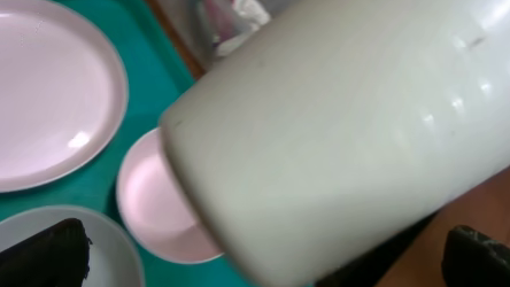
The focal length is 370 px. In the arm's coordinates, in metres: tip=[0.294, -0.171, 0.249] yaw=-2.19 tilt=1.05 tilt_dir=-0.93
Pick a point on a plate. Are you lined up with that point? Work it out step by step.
Plate: at (15, 90)
Spot straight below the gripper: (263, 239)
Error right in the picture ≈ -0.109 m
Error up in the picture ≈ 0.152 m
Picture right, in the arm's axes = (cos(yaw), sin(yaw)) = (cos(-2.19), sin(-2.19)) = (-0.580, -0.814)
Picture up, in the arm's axes = (-sin(yaw), cos(yaw)) = (0.814, -0.580)
Move = error right × picture right + error up × picture up = -0.109 × (-0.580, -0.814) + 0.152 × (0.814, -0.580) = (0.187, 0.001) m
Target = tip + move = (0.294, -0.171) + (0.187, 0.001) = (0.481, -0.170) m
Length of the move = √(0.187² + 0.001²) = 0.187 m
Lined up (within 0.02 m)? 0.187 ≥ 0.02, so no
